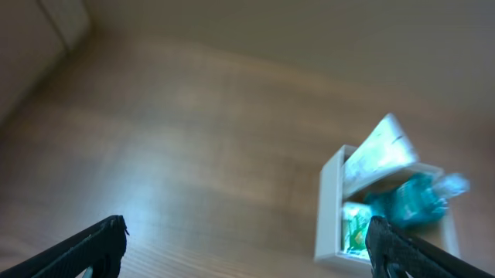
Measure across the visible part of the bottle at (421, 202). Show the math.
True span ≈ 8.1 cm
Edge pixels: (410, 177), (430, 222)
Span in the image = √((430 − 410)² + (222 − 177)²) = 49 px
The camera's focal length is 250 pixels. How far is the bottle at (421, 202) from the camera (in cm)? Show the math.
Depth = focal length × true span / span in the image = 250 × 8.1 / 49 = 41.3 cm
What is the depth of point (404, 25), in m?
0.528
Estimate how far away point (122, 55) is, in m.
0.648
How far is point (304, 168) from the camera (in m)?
0.535
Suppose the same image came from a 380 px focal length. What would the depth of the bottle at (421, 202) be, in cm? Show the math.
Depth = focal length × true span / span in the image = 380 × 8.1 / 49 = 62.8 cm
